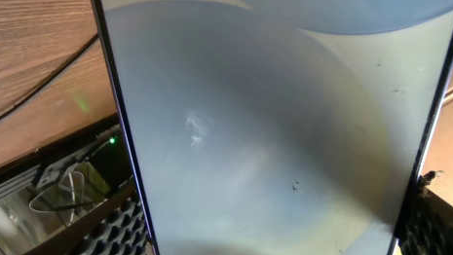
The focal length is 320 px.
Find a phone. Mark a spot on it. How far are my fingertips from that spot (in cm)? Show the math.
Where the fingertips would meet: at (258, 201), depth: about 9.5 cm
Phone: at (282, 18), depth: about 6.6 cm
Forward = object depth - fingertip depth = 6.6 - 9.5 = -2.9 cm
Right of the fingertips: about 0.5 cm
Down from the fingertips: about -4.8 cm
Total distance = sqrt(forward^2 + right^2 + down^2) = sqrt((-2.9)^2 + 0.5^2 + (-4.8)^2) = 5.6 cm
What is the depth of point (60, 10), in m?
0.242
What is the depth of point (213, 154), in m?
0.081
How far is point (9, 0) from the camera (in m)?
0.203
